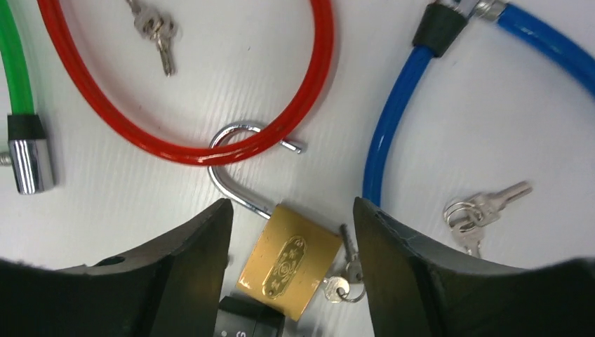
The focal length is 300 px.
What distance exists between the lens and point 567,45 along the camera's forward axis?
0.547 ft

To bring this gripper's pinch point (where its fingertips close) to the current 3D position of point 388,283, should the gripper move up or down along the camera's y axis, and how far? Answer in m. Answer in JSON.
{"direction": "down", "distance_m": 0.019}

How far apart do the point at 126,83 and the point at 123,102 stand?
0.013m

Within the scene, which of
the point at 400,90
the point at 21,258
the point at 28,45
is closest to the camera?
the point at 400,90

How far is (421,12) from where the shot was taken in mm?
184

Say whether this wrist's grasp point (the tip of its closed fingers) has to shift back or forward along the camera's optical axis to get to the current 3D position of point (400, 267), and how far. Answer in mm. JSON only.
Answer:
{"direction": "back", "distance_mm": 65}

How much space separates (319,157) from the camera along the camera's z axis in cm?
20.4

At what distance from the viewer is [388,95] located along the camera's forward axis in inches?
7.59

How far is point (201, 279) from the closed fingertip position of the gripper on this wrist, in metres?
0.061

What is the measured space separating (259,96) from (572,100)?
19.1 centimetres

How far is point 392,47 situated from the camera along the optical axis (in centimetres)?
18.9

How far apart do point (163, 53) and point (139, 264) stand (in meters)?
0.178

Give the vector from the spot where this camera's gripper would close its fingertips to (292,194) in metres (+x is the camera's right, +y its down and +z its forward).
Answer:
(-0.001, 0.001, 0.061)

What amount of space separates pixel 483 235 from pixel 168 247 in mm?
191

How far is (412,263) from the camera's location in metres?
0.076

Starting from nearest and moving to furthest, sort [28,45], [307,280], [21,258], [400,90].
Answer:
[400,90] → [307,280] → [28,45] → [21,258]

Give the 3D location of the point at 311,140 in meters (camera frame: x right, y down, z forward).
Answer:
(0.011, -0.020, 0.204)

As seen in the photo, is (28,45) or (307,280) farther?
(28,45)

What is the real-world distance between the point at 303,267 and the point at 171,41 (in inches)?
7.00

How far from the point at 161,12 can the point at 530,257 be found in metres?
0.292

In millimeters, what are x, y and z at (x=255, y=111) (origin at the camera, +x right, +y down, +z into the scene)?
(-28, -39, 207)

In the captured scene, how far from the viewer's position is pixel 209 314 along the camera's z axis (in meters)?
0.109

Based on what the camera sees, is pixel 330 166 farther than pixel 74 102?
No

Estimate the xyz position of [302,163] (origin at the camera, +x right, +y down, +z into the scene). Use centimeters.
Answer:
(0.4, -0.4, 20.7)

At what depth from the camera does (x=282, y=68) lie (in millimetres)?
200

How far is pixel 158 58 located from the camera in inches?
8.33
